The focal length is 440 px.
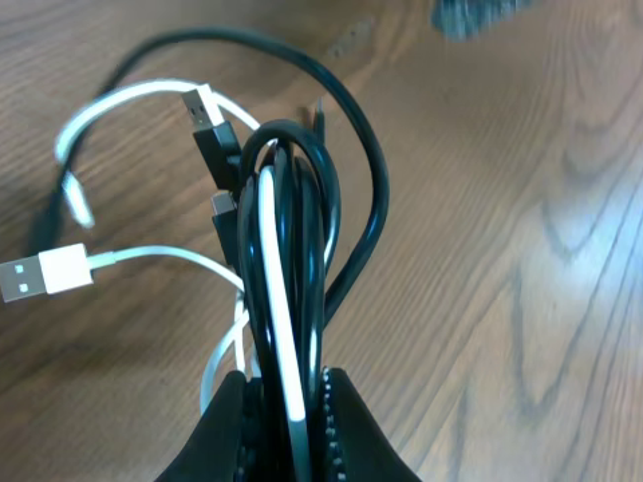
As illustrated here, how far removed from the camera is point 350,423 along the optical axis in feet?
0.23

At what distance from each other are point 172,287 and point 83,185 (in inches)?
3.35

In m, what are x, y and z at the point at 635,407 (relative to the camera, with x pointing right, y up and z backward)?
(0.218, -0.116, -0.318)

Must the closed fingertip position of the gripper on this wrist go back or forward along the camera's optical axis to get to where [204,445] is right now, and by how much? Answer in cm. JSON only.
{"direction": "back", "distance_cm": 3.3}

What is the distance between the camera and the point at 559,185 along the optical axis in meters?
0.41

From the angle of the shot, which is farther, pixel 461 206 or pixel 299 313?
pixel 461 206

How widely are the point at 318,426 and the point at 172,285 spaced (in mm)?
186

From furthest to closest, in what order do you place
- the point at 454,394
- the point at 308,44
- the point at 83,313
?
the point at 308,44
the point at 454,394
the point at 83,313

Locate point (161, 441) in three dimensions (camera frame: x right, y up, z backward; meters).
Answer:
(-0.078, -0.098, -0.206)

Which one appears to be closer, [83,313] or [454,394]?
[83,313]

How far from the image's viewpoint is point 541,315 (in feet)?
1.08

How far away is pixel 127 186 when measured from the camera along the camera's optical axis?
264 millimetres

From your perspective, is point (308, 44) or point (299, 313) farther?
point (308, 44)

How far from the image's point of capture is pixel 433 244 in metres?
0.33

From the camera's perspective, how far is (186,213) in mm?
269

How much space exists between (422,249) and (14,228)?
26.1cm

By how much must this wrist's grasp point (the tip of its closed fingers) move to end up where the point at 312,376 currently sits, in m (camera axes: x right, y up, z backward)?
(0.007, 0.007, 0.008)

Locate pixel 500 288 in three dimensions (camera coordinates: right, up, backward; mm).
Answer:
(130, -35, -328)

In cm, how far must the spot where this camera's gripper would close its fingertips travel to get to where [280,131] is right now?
6.1

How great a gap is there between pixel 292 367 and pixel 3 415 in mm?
184

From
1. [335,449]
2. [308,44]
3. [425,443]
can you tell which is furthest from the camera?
[308,44]

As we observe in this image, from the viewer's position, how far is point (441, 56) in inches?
17.68

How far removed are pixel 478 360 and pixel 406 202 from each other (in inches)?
4.83

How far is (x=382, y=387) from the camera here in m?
0.26

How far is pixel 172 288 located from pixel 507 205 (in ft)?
0.91

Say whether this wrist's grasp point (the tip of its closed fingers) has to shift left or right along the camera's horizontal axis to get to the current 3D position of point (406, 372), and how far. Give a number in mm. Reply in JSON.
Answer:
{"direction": "right", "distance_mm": 60}

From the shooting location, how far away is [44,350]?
206 millimetres
